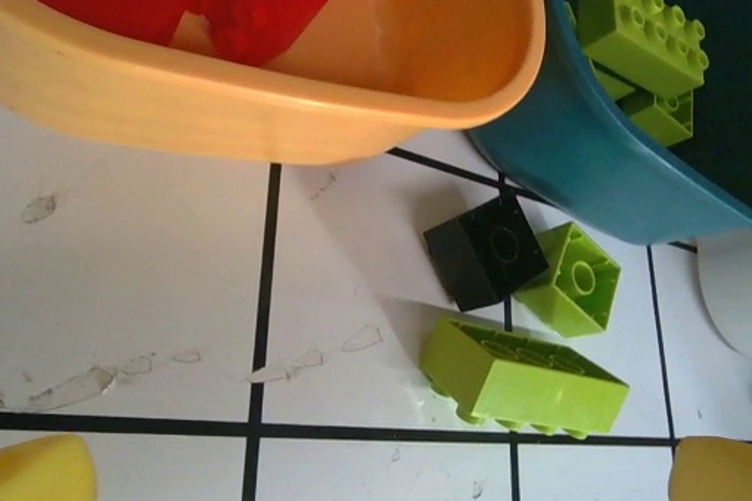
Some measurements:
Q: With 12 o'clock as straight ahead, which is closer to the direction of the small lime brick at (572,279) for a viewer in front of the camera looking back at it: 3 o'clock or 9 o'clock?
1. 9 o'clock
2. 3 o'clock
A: 1. 9 o'clock
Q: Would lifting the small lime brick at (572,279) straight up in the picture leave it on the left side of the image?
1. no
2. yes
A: 1. no
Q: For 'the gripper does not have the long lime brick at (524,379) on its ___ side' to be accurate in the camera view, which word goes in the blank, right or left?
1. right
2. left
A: 2. left
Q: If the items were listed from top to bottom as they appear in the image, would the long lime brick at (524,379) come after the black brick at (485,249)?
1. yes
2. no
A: 1. yes
